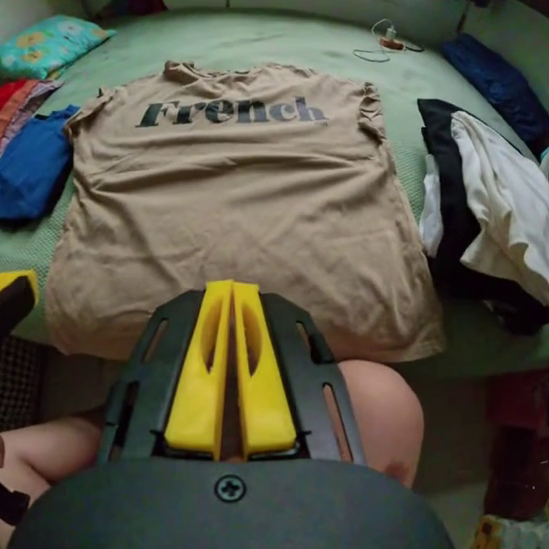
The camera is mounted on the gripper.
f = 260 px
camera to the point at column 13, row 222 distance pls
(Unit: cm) Roughly 28.7 cm
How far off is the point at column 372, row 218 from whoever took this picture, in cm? Roughly 33.1 cm
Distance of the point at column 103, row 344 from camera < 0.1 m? No
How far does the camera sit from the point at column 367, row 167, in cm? Roughly 36.7 cm
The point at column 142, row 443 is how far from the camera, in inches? Roughly 2.0 in
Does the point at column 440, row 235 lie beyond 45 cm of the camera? No
